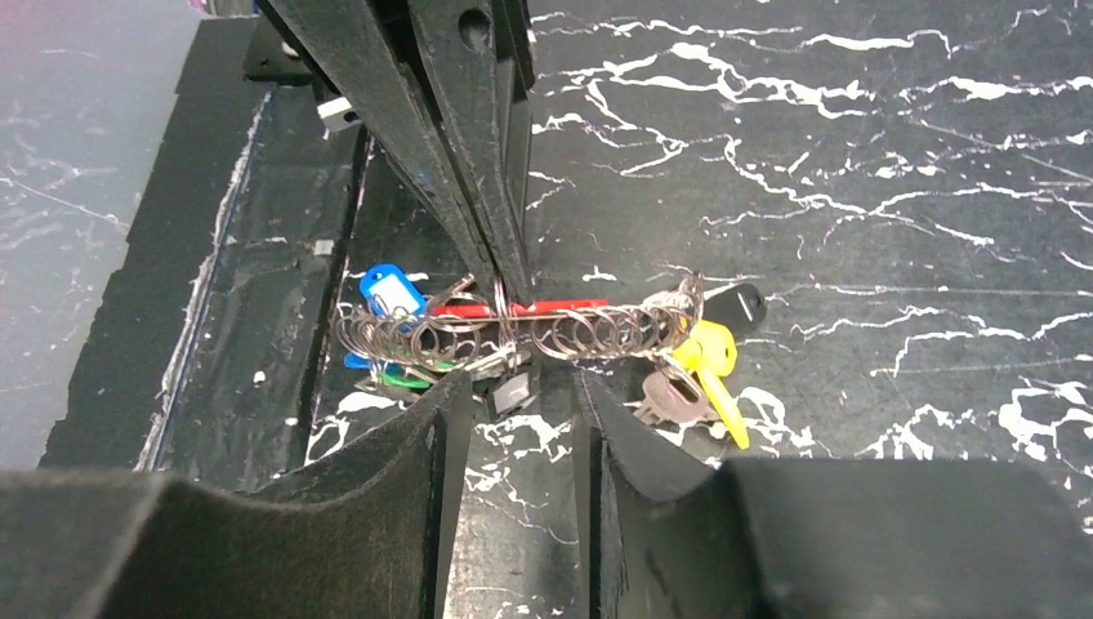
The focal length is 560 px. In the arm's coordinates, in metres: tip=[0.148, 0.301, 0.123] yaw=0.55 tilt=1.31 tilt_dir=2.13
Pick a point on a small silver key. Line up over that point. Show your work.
Small silver key: at (673, 405)
Spot straight below the gripper: (542, 459)
Offset right in the picture: about 0.057 m
Offset up in the picture: about 0.017 m
Picture right, in the arm's axes = (cos(yaw), sin(yaw)) = (cos(0.55), sin(0.55)) = (0.853, 0.523)
Picture up, in the arm's axes = (-sin(yaw), cos(yaw)) = (-0.523, 0.853)
Move = offset right * picture right + offset up * picture up = 0.057 * (0.853, 0.523) + 0.017 * (-0.523, 0.853) = (0.040, 0.044) m
Target = tip + move = (0.148, 0.301) + (0.040, 0.044) = (0.188, 0.345) m
Length of the move = sqrt(0.040^2 + 0.044^2) = 0.059 m
Lined up before moving (within 0.02 m)? 0.059 >= 0.02, so no
